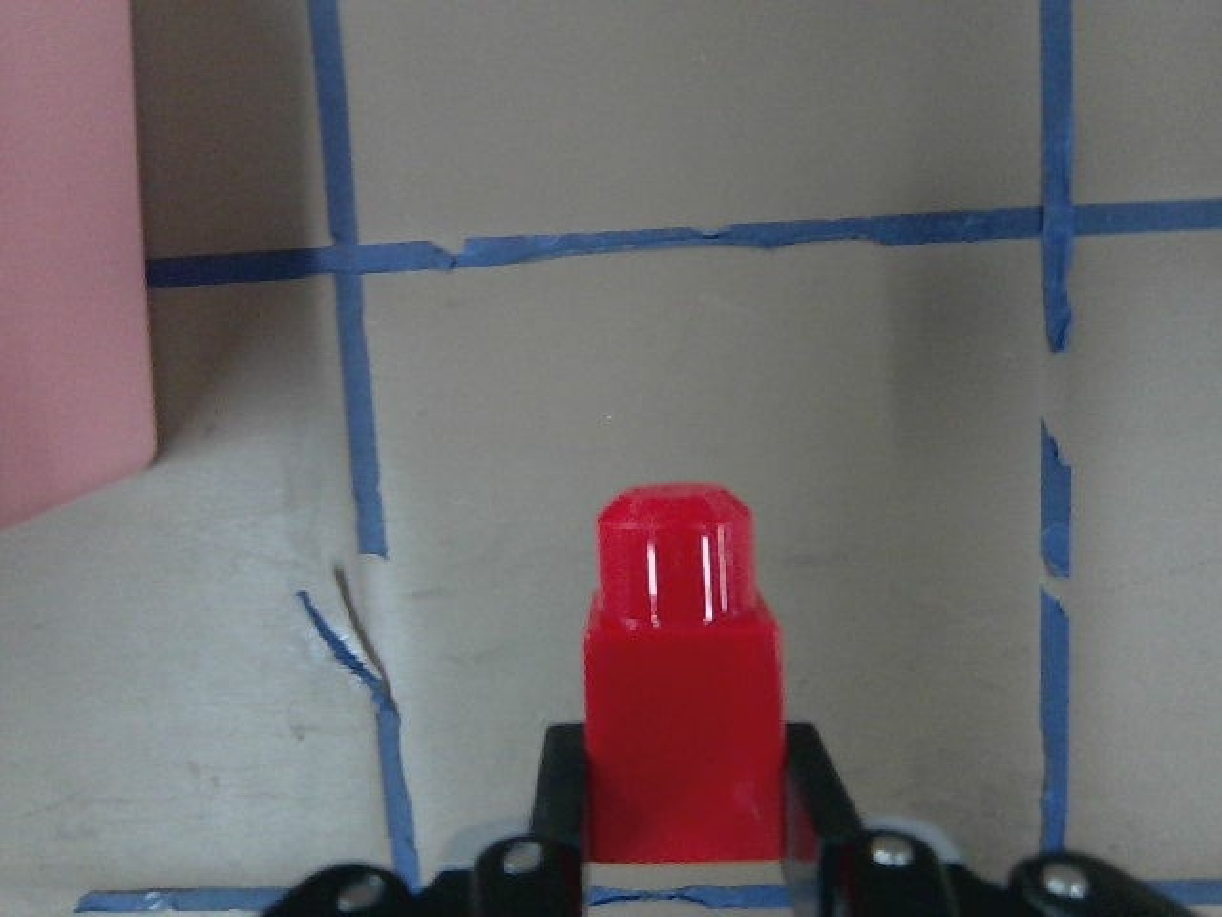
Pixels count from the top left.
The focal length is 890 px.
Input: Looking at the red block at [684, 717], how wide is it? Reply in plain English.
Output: To fit around the red block at [684, 717], the fingers should spread 1.2 inches.
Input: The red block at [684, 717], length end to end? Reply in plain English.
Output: The span of the red block at [684, 717] along its longest direction is 2.4 inches.
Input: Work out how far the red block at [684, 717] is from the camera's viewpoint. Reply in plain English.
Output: The depth of the red block at [684, 717] is 5.5 inches.
